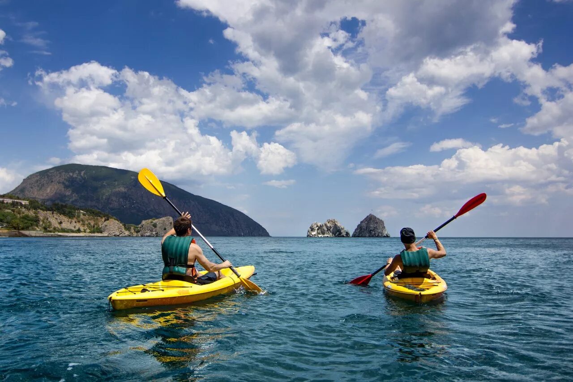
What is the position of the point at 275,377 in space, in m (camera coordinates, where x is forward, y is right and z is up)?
(4.92, -0.17, -2.78)

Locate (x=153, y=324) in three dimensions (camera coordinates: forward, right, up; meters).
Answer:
(7.68, -3.09, -3.09)

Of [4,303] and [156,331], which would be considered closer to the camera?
[156,331]

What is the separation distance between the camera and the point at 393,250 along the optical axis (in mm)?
45469

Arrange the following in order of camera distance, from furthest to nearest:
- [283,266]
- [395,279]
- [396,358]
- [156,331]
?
[283,266] > [395,279] > [156,331] > [396,358]

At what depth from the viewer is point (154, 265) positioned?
2220 centimetres

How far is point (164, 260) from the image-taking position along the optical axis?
32.0ft

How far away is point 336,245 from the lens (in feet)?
211

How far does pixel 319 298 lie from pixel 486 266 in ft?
57.5

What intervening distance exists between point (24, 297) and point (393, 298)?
12.0 meters

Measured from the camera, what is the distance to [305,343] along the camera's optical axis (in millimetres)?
6469

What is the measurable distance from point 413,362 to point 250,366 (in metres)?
2.73

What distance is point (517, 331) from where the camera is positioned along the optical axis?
7.27 metres

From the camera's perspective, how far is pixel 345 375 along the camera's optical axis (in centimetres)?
499

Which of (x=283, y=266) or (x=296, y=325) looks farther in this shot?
(x=283, y=266)

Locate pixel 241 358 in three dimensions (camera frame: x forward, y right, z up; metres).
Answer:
(5.69, -0.77, -2.88)

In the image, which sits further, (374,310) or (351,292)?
(351,292)

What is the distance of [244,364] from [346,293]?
288 inches

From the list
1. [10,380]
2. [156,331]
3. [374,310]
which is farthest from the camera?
[374,310]

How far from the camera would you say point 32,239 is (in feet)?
246

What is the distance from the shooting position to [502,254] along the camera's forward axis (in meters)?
36.8

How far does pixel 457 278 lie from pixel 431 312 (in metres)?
8.78

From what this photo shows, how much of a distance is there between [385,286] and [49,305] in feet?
34.5
